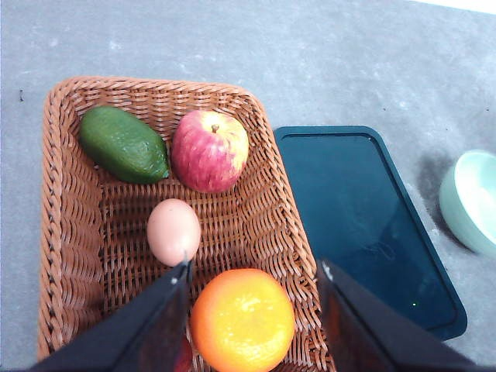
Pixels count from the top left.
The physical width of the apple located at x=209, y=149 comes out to 6.8 centimetres.
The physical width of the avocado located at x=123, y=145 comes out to 5.1 centimetres.
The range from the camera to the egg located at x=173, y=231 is 28.4 centimetres.
